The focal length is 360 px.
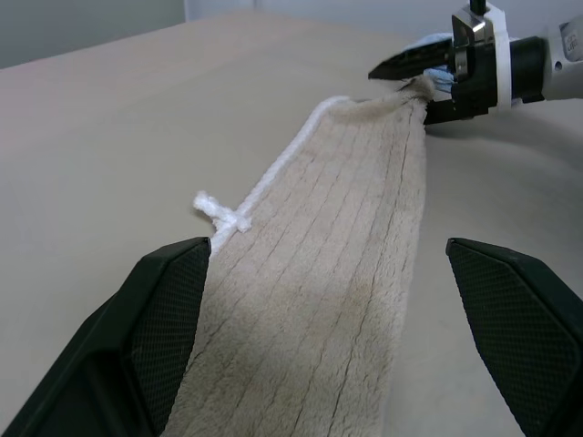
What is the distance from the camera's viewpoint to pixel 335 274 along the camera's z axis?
188 millimetres

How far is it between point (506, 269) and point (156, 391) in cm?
7.4

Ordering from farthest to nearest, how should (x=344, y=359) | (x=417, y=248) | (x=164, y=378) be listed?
(x=417, y=248)
(x=344, y=359)
(x=164, y=378)

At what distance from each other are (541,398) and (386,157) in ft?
0.741

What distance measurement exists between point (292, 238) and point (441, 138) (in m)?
0.181

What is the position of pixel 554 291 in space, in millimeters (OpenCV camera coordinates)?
(49, 13, 66)

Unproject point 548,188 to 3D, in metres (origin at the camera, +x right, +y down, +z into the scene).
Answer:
(0.193, -0.024, 0.266)

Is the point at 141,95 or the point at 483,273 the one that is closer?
the point at 483,273

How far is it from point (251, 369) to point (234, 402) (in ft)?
0.048

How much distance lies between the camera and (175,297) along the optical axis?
76mm

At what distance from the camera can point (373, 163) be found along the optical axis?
0.880 feet

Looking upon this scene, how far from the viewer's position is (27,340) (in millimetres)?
156

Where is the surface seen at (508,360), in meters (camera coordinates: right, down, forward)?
(0.046, 0.030, 0.074)

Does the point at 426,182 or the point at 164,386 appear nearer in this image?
the point at 164,386

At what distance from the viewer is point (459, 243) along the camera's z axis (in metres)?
0.098

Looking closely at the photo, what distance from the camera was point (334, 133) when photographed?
302mm

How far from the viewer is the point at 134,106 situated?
334mm

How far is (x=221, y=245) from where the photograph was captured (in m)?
0.198

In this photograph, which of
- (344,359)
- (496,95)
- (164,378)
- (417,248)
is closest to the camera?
(164,378)

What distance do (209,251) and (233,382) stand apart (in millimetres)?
65

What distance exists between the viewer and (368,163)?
0.267 m

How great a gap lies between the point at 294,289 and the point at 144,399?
12.0 centimetres

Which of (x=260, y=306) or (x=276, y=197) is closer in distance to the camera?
(x=260, y=306)
